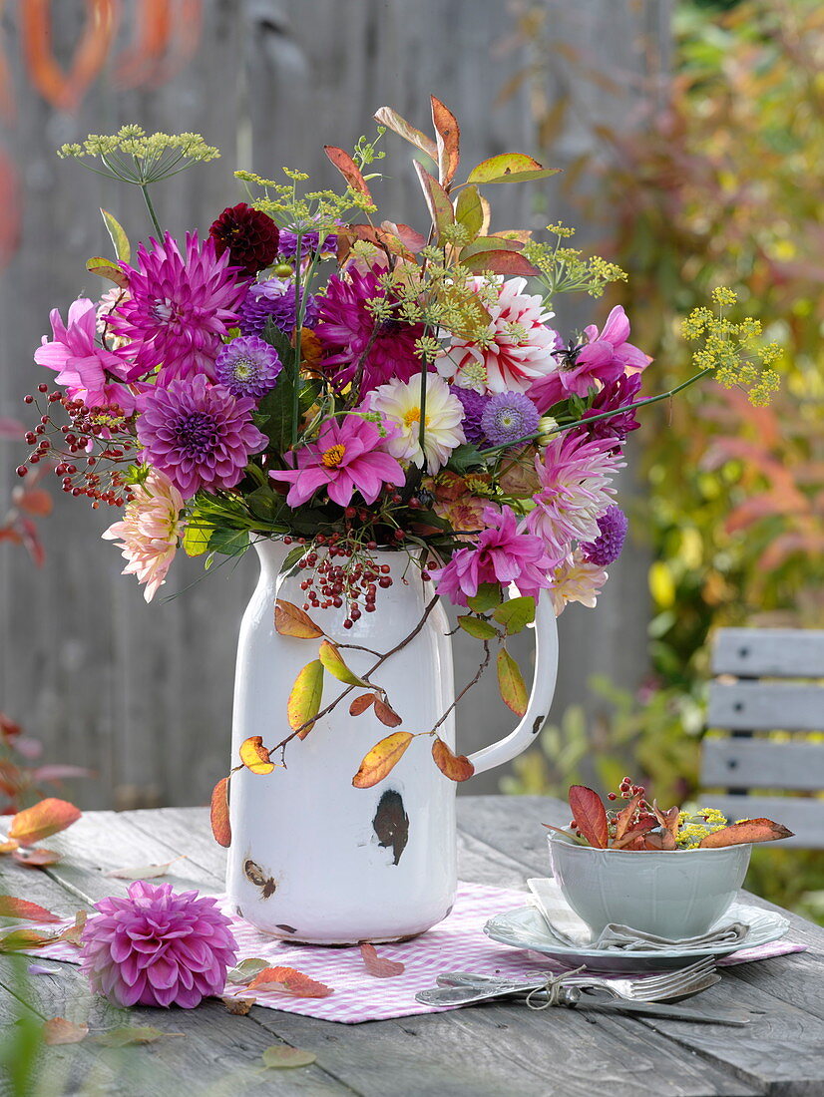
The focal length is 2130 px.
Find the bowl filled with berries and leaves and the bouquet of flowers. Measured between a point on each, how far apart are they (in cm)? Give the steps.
Bowl filled with berries and leaves: at (656, 866), depth ≈ 126.2 cm
Bouquet of flowers: at (358, 383), depth ≈ 130.1 cm
Difference across the image ≈ 33.9 cm
Depth difference = 130.1 − 126.2 = 3.9 cm
Total distance = √(difference across the image² + depth difference²) = √(33.9² + 3.9²) = 34.1 cm
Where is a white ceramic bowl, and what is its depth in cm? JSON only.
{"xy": [649, 886], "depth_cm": 126.6}
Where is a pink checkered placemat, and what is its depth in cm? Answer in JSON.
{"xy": [417, 960], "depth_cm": 132.1}
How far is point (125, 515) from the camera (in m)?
1.317
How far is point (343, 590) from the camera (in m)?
1.275
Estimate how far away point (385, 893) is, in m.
1.332
